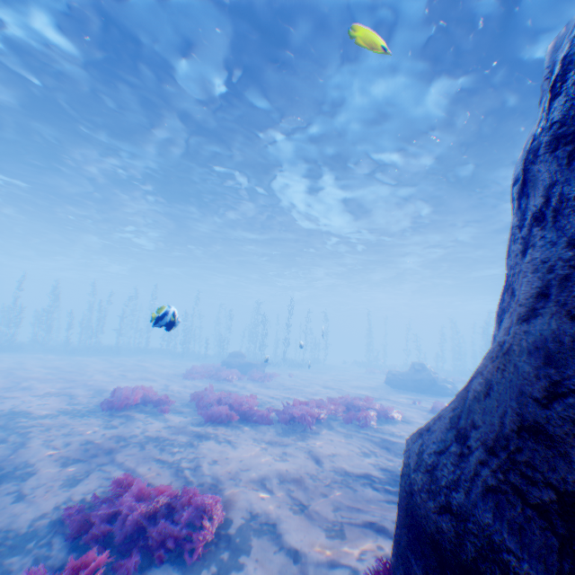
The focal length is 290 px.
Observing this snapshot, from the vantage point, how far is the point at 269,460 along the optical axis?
7.26 meters

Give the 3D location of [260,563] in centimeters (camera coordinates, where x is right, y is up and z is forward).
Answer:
(-37, -389, 405)

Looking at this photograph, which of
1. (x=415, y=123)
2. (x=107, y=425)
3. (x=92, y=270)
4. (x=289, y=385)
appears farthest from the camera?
(x=92, y=270)

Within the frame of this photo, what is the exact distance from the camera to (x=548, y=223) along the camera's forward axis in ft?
8.73

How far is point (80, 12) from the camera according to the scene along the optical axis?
9.12 meters

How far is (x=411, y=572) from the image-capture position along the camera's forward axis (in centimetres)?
272

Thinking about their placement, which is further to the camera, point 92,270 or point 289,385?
point 92,270

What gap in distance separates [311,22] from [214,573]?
1323 centimetres

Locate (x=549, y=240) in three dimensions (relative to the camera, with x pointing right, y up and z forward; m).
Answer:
(2.33, 0.42, 2.56)

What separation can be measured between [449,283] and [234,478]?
43.1m

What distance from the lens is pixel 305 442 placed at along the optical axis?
8.75 m

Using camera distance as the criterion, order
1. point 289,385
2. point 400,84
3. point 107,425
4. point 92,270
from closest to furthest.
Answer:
point 107,425 < point 400,84 < point 289,385 < point 92,270

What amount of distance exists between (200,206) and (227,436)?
18.2 m

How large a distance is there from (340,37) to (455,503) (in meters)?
12.0

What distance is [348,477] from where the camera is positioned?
6.66 meters

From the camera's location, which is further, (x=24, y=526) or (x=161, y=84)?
(x=161, y=84)

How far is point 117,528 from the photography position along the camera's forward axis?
4.50 m

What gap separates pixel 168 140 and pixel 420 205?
16070 millimetres

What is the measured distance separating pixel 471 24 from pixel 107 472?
1535 centimetres

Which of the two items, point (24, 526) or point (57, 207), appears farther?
point (57, 207)

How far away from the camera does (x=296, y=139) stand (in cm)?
1416

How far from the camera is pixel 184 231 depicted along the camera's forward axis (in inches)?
1118

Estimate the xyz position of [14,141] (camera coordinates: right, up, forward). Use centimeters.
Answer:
(-1523, 816, 1606)
